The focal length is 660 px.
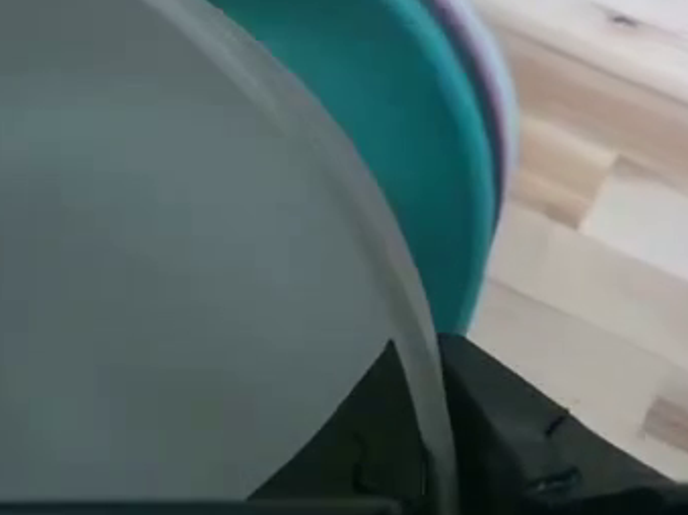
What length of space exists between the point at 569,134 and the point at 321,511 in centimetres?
32.9

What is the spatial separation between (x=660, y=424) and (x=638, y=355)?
42 mm

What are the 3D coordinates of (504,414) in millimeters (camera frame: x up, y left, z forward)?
(-18, -18, 75)

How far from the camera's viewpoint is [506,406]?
7.7cm

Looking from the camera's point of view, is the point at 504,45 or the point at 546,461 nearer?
the point at 546,461

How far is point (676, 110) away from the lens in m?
0.317

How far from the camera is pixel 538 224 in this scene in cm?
34.8

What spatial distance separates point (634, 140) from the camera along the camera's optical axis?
0.325 m

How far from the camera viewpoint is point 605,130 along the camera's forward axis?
1.075 ft

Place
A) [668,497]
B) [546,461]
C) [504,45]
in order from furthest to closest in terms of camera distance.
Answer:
[504,45]
[546,461]
[668,497]

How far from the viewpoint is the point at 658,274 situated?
339 millimetres

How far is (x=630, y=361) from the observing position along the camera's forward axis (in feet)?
1.164

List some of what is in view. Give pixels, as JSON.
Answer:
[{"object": "grey bowl", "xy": [9, 244]}]

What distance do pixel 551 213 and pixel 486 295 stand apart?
0.187ft

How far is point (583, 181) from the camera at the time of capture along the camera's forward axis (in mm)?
337

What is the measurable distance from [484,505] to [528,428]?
10mm

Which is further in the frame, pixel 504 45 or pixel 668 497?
pixel 504 45

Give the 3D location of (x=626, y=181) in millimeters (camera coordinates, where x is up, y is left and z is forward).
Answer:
(39, -144, 331)
